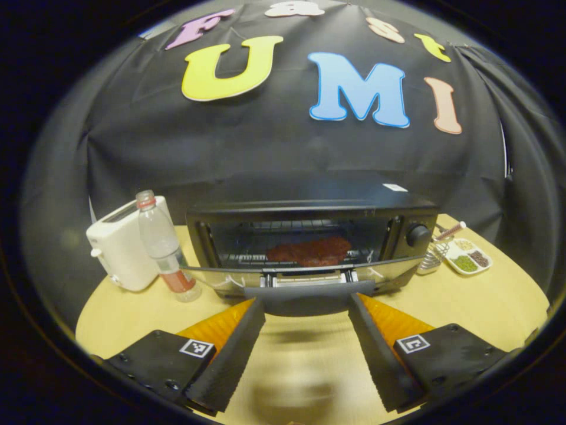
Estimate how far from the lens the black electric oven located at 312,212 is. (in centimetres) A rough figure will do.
20 cm.
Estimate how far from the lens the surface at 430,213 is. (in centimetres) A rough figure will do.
20 cm.
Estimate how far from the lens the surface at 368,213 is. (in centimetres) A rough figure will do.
20 cm.
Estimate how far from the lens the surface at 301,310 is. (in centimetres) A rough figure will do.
14 cm.
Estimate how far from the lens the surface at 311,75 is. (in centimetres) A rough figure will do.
43 cm.
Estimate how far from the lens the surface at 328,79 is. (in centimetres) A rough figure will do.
44 cm.
